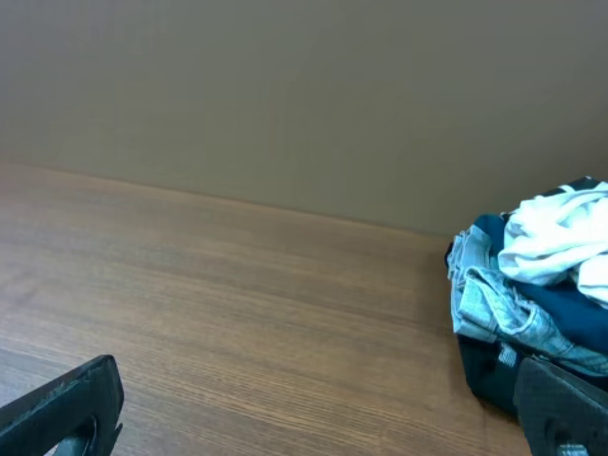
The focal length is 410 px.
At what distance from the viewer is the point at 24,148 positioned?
765 millimetres

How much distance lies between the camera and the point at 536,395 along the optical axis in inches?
3.35

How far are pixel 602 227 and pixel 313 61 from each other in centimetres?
39.0

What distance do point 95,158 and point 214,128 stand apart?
244mm

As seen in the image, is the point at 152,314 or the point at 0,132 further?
the point at 0,132

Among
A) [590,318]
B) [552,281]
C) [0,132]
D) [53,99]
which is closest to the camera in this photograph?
[590,318]

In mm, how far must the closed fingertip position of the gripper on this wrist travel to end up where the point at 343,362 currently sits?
284

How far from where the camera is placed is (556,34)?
447 millimetres

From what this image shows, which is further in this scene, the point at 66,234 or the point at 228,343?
the point at 66,234

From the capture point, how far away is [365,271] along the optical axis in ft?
1.66

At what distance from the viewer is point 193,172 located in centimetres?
68.5

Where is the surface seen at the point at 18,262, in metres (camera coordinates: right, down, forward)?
(-0.325, 0.040, 0.484)

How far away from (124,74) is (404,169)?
1.467 feet

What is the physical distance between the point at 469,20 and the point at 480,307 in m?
0.33

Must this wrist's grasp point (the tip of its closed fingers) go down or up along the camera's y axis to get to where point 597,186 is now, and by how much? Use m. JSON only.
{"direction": "up", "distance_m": 0.080}

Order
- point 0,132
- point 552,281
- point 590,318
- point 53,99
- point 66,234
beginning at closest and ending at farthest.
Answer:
point 590,318 < point 552,281 < point 66,234 < point 53,99 < point 0,132

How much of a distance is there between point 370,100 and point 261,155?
0.613 ft

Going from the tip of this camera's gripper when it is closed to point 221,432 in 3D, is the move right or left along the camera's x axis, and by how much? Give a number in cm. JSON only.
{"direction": "left", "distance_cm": 6.4}

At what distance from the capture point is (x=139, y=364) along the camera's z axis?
0.35 meters

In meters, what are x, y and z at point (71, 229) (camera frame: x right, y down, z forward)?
(-0.308, 0.002, 0.562)

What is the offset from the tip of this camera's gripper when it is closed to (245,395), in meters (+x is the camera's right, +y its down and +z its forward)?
(-0.051, 0.098, 0.232)

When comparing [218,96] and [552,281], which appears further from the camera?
[218,96]

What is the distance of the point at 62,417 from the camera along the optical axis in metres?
0.07

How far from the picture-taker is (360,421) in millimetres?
309

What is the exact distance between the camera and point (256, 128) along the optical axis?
0.62 m

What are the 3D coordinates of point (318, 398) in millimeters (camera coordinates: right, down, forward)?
(12, 136, 327)

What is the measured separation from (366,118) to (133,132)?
0.38m
